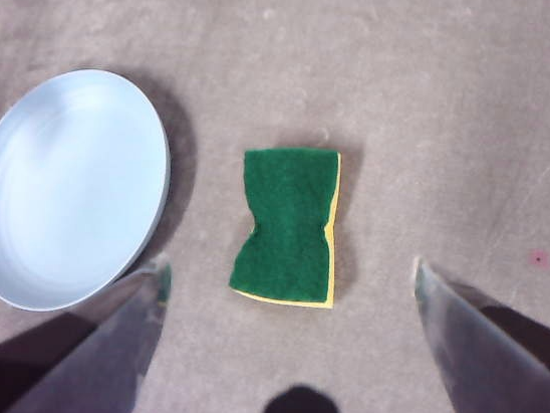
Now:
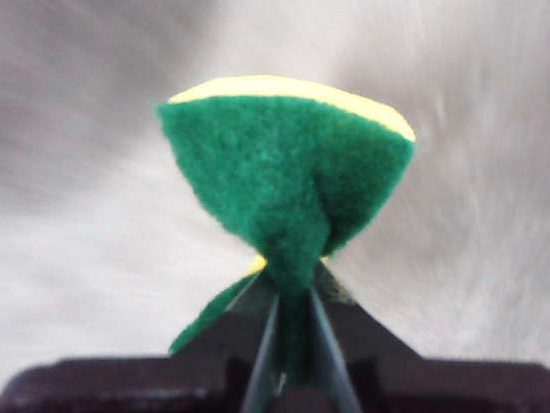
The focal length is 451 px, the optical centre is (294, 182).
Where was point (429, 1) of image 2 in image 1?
[298, 78]
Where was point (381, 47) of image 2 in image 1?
[278, 111]
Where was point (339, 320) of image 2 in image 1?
on the gripper
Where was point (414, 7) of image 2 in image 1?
[291, 84]
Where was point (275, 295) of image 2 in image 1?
on the gripper
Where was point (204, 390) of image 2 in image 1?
on the gripper
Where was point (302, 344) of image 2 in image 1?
on the gripper
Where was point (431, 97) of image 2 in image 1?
[313, 129]
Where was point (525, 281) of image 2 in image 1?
[398, 222]
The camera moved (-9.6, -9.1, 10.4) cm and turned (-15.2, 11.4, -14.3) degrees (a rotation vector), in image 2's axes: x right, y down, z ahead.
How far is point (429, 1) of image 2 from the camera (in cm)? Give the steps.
In image 1: (298, 78)
Lens distortion: small
Corrected for the turn = (298, 78) rotated by (15.2, -11.4, 14.3) degrees = (248, -68)
Parallax in x = 248 - 429 = -181 px
Pixels from centre = 248 - 294 = -46 px
Depth = (focal length · move right - pixels from centre · move ahead) / parallax = (451 · (-9.6) - (-46) · 10.4) / (-181) = (-4329.6 - (-478.4)) / (-181) = -3851.2 / (-181) = 21.3 cm
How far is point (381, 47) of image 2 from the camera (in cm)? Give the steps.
In image 1: (278, 111)
Lens distortion: small
Corrected for the turn = (278, 111) rotated by (15.2, -11.4, 14.3) degrees = (218, -37)
Parallax in x = 218 - 381 = -163 px
Pixels from centre = 218 - 294 = -76 px
Depth = (focal length · move right - pixels from centre · move ahead) / parallax = (451 · (-9.6) - (-76) · 10.4) / (-163) = (-4329.6 - (-790.4)) / (-163) = -3539.2 / (-163) = 21.7 cm
